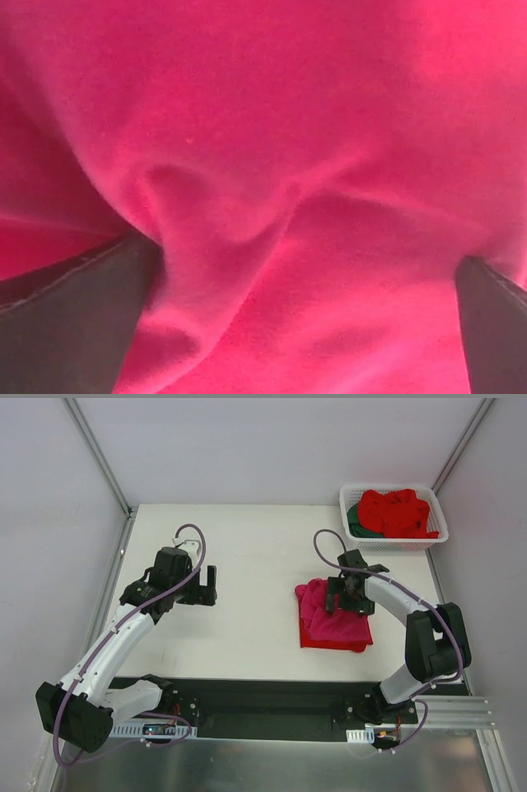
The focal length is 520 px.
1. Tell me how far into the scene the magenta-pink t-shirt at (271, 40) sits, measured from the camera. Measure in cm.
11.1 cm
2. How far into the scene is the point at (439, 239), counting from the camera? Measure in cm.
13.2 cm
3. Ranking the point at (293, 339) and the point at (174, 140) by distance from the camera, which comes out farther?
The point at (293, 339)
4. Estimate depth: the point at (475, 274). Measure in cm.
12.4 cm
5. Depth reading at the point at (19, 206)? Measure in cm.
13.0 cm
